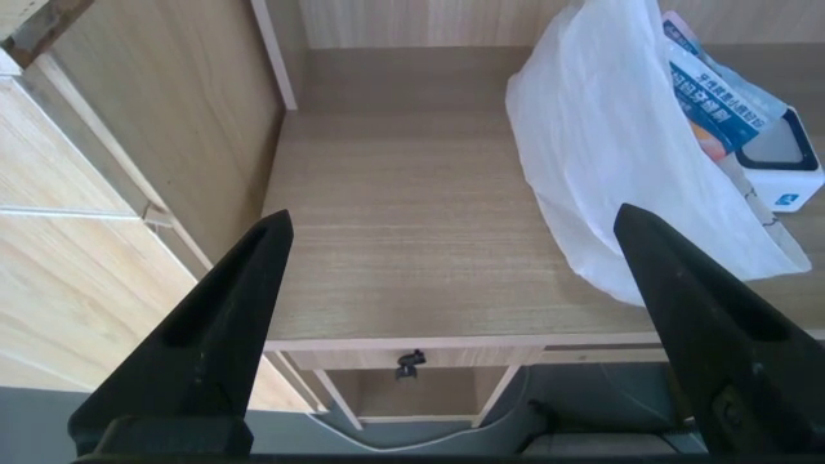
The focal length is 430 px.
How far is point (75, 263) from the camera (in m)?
0.40
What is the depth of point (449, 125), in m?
0.54
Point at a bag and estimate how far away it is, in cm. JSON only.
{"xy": [606, 154], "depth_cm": 36.7}
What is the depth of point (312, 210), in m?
0.46
